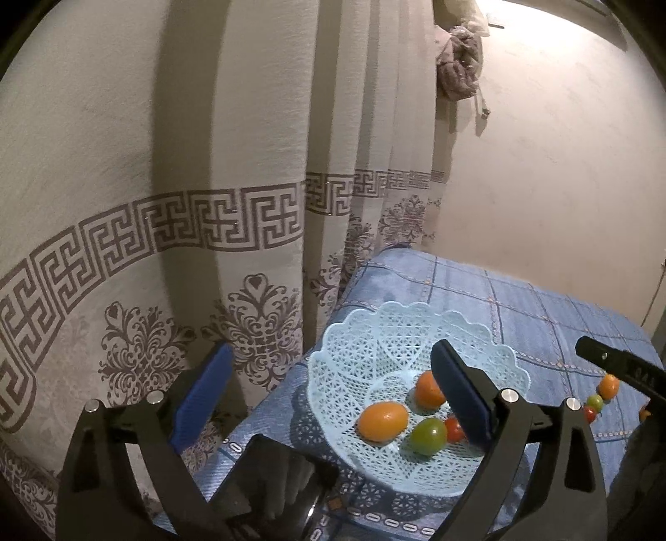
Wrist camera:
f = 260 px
Which is farther from the spot the photo was taken from, the spot at pixel (262,304) or the spot at pixel (207,410)? the spot at pixel (262,304)
Between the spot at pixel (259,159) and the spot at pixel (533,335), which is nearer the lens? the spot at pixel (259,159)
What's the depth of the spot at pixel (272,302) in this frame? 22.0 centimeters
